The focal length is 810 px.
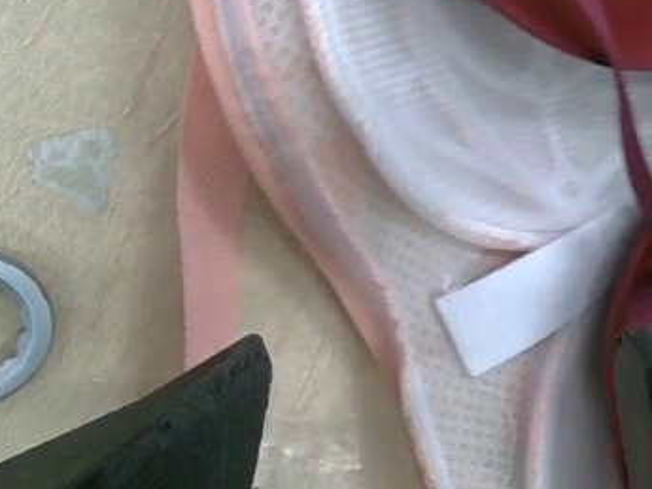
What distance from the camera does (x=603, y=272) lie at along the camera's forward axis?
20.0 cm

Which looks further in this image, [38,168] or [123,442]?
[38,168]

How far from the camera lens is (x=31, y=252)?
181 millimetres

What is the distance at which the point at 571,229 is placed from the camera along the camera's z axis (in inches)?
7.82

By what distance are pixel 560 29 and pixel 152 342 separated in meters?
0.111

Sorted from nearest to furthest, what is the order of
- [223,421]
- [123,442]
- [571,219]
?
[123,442] → [223,421] → [571,219]

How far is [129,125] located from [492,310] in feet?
0.302

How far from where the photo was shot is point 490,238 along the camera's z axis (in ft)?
0.632

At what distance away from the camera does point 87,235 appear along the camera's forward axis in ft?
0.603

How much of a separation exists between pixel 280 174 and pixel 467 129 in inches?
1.76

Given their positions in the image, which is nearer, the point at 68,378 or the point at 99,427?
the point at 99,427

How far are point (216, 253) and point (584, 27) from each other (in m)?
0.096

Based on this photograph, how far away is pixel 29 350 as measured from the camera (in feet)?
0.565

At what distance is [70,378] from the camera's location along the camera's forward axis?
0.186 meters

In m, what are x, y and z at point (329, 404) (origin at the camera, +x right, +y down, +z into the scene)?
(0.002, 0.039, 0.206)

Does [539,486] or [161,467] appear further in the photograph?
[539,486]

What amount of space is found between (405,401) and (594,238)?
0.062 meters

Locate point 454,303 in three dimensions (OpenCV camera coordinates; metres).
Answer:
(0.031, 0.014, 0.194)

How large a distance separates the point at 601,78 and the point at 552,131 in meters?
0.018

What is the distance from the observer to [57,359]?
0.185m

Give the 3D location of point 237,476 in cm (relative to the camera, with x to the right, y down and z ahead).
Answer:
(-1.3, 3.6, 13.4)

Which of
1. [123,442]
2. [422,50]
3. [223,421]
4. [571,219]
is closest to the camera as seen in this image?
[123,442]

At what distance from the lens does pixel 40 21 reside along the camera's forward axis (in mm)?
176
